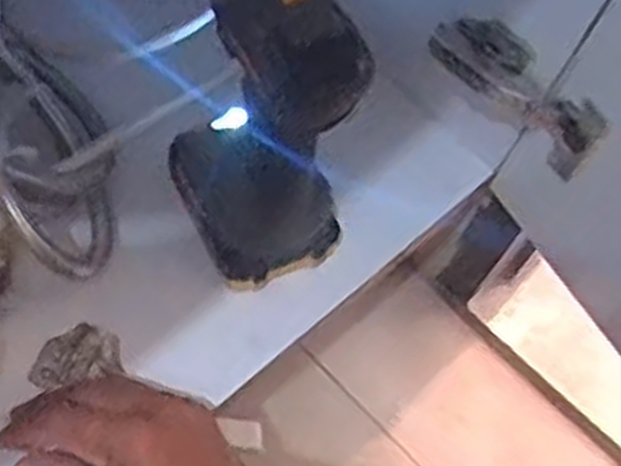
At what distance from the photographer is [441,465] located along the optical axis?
2.623 feet

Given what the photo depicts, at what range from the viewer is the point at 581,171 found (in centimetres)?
59.8

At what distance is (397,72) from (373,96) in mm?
30

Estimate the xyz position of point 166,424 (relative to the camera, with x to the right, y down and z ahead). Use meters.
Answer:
(-0.073, 0.097, 0.473)

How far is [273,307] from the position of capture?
612mm

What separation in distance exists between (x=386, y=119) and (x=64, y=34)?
0.25m

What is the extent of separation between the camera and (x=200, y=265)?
2.056ft

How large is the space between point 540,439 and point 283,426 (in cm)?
20.9

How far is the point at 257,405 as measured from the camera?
0.80 meters

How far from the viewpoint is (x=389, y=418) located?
0.81m

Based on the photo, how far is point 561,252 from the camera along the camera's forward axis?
647 millimetres

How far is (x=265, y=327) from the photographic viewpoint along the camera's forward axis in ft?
1.97

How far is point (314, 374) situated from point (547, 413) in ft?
0.63

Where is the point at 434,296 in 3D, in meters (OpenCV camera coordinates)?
(0.106, 0.057, 0.867)

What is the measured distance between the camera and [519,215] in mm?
675

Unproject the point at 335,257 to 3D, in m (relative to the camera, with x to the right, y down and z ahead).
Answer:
(0.015, 0.017, 0.651)

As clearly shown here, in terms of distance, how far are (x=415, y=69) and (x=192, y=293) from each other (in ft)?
0.72
